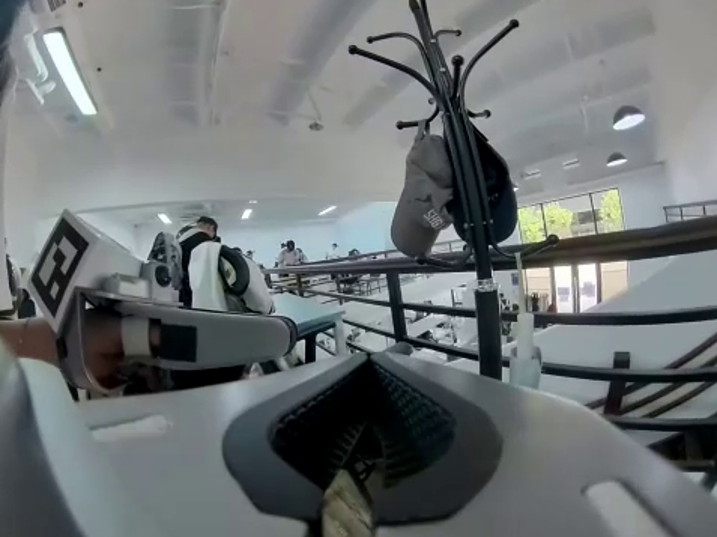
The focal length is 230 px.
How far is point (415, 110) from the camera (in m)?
3.956
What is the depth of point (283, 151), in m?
3.895
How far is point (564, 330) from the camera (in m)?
1.634
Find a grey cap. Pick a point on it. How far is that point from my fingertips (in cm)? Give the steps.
Where the fingertips would meet: pixel (358, 352), depth: about 10.7 cm
Grey cap: pixel (421, 215), depth: about 45.7 cm
Ahead = object depth - fingertip depth = 45.7 - 10.7 = 35.0 cm
Right of the fingertips: about 10.8 cm
Down from the fingertips: about -11.3 cm
Distance = sqrt(ahead^2 + right^2 + down^2) = sqrt(35.0^2 + 10.8^2 + (-11.3)^2) = 38.3 cm
